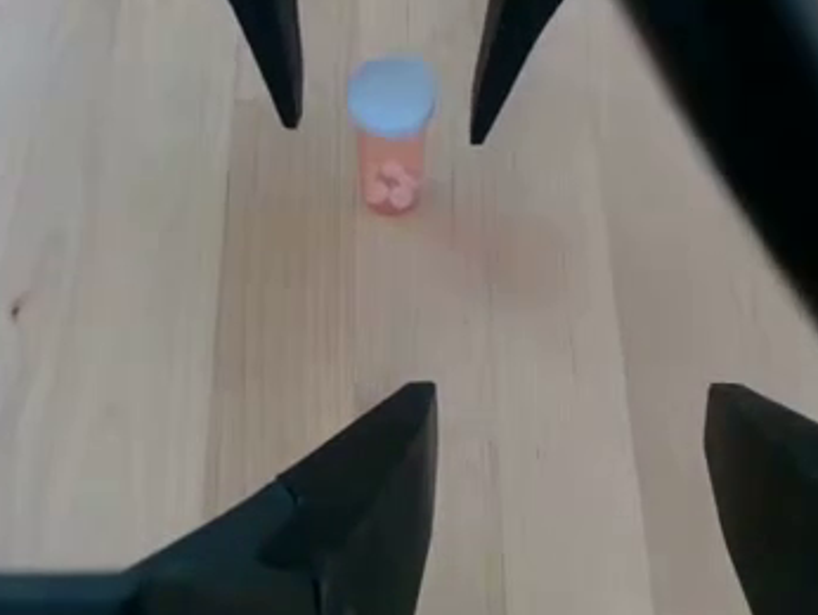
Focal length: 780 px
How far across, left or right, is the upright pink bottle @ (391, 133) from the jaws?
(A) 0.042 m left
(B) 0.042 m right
(A) 0.042 m left
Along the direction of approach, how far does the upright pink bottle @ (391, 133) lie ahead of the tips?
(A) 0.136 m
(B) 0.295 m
(A) 0.136 m
